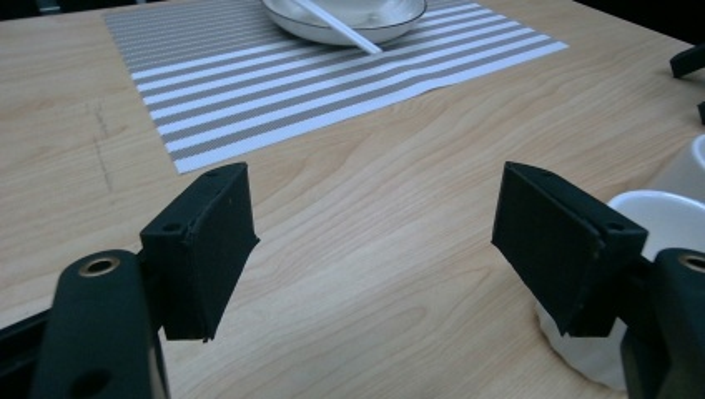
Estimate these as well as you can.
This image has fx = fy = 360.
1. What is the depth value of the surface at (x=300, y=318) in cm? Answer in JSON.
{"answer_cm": 17.5}
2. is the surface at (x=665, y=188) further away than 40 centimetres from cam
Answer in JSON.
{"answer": false}
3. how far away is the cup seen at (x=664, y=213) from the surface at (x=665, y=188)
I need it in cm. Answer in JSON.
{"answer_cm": 4.6}
